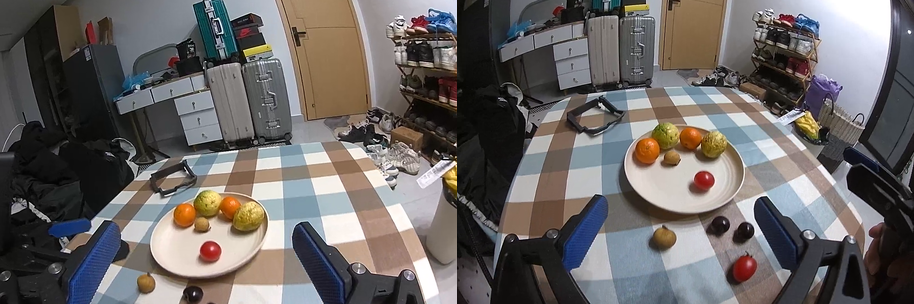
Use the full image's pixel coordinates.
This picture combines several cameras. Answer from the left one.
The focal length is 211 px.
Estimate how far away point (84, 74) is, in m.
1.93
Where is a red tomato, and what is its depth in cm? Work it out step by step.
Location: (209, 251)
Endpoints: (199, 249), (221, 254)
Apparent span = sqrt((221 - 199)^2 + (254 - 249)^2) = 23 px
Actual span: about 3.3 cm
Distance from the camera = focal length * actual span / apparent span = 211 * 3.3 / 23 = 30.3 cm
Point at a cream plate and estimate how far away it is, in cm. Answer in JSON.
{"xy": [173, 257], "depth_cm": 32.6}
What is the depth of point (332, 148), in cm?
53.3
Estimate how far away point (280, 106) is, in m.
1.78
